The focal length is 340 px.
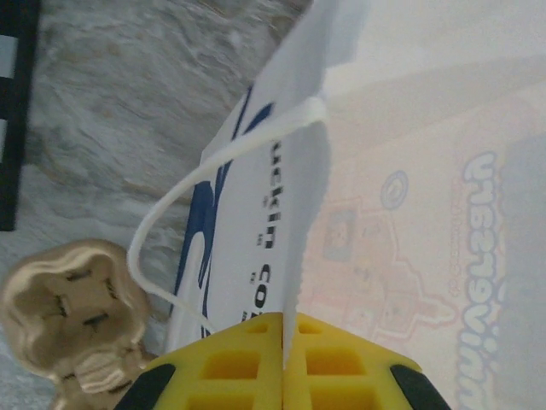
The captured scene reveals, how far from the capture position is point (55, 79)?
1.154 ft

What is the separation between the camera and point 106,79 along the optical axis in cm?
36.6

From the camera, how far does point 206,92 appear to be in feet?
1.300

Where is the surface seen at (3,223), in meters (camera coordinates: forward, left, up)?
(0.314, 0.259, -0.017)

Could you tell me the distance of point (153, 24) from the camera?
38.7cm

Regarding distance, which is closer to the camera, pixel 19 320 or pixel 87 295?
pixel 19 320

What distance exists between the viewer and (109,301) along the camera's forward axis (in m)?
0.314

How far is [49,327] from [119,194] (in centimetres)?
14.0

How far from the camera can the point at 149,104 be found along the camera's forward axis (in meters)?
0.376

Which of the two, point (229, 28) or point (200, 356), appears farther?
point (229, 28)

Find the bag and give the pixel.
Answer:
(409, 171)

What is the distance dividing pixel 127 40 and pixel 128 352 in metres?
0.330

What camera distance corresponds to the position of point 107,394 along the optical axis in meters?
0.293

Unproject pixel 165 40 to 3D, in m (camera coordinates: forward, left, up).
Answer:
(0.389, 0.131, 0.193)

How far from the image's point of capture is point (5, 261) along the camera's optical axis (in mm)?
323

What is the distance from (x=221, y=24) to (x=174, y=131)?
0.151m

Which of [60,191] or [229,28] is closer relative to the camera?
[60,191]

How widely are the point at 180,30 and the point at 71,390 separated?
387 millimetres
